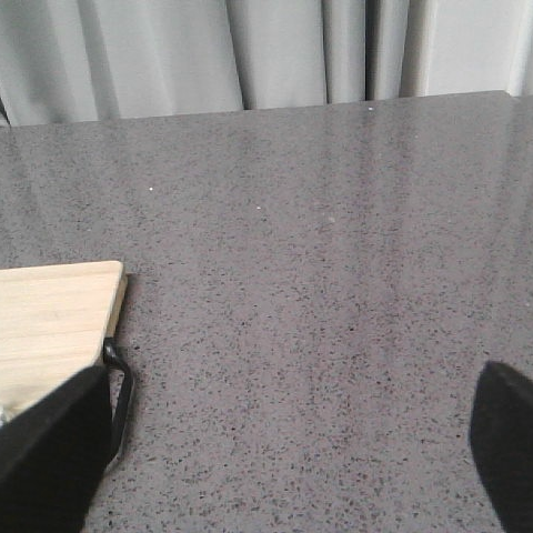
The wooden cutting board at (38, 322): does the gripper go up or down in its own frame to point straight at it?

Down.

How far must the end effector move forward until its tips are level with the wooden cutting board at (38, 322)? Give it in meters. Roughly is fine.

0.24 m.

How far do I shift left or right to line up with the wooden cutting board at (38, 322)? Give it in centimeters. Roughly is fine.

Left 17 cm.

